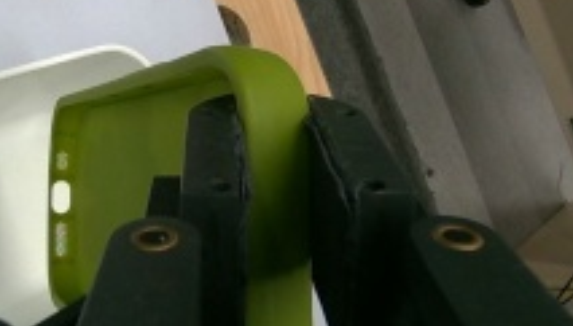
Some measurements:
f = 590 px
spatial distance the green phone case at (273,141) to the spot at pixel (469,20) = 184.5 cm.
spatial distance the spot at pixel (437,84) to the spot at pixel (426,130) = 15.6 cm.
spatial distance the spot at pixel (308,136) to the spot at pixel (512,106) = 188.7 cm.
spatial distance the spot at pixel (108,41) to the spot at pixel (168,25) = 4.4 cm.
